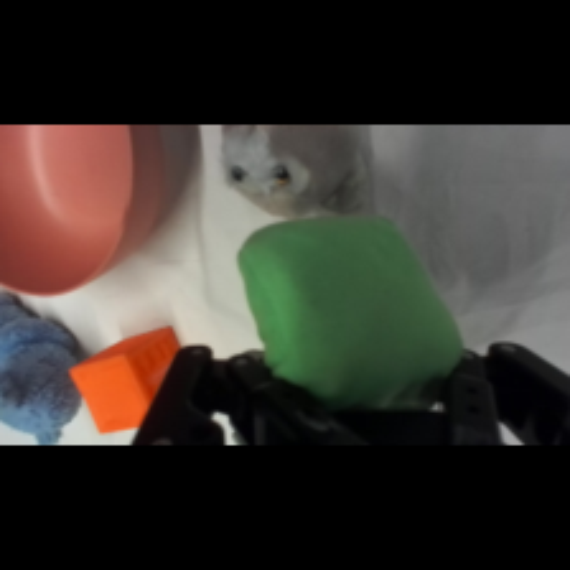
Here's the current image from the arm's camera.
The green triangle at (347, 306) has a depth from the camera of 0.105 m.
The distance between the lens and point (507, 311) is 0.180 m.
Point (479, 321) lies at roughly 0.186 m from the camera.
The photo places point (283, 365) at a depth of 0.099 m.
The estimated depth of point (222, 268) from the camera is 0.225 m.
